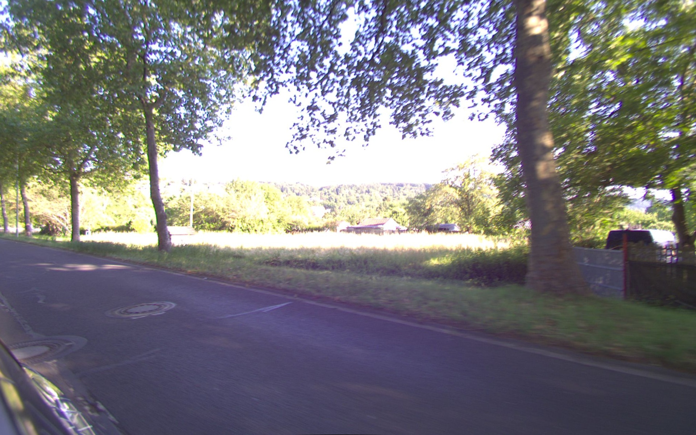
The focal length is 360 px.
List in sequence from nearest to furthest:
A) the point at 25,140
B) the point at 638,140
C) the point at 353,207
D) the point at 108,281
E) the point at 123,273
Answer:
the point at 108,281, the point at 123,273, the point at 638,140, the point at 25,140, the point at 353,207

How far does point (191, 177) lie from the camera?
32952 mm

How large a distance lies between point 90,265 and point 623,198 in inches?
628

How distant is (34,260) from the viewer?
1420 cm

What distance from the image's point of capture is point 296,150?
10334 millimetres

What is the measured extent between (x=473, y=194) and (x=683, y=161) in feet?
120

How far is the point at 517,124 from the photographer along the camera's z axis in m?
6.44

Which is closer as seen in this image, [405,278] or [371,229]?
[405,278]

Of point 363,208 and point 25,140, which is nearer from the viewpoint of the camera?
point 25,140

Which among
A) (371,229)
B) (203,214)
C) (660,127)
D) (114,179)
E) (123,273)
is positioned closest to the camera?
(123,273)

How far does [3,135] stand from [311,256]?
19.5 meters

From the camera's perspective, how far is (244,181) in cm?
7102

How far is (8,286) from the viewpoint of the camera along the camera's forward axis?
825 cm

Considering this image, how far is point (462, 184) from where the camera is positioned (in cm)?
4708

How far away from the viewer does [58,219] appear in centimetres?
5925

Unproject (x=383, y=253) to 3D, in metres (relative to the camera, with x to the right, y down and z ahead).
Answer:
(2.16, 1.92, 19.12)

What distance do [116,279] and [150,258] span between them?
13.2 ft

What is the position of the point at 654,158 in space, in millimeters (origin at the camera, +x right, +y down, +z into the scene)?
(8308, -1486, 9619)

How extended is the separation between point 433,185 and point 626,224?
4215 centimetres

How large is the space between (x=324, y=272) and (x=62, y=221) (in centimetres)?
6953

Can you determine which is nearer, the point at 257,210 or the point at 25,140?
the point at 25,140

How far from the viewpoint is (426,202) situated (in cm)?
4800

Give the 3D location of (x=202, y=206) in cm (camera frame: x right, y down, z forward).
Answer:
(-2231, -148, 5747)
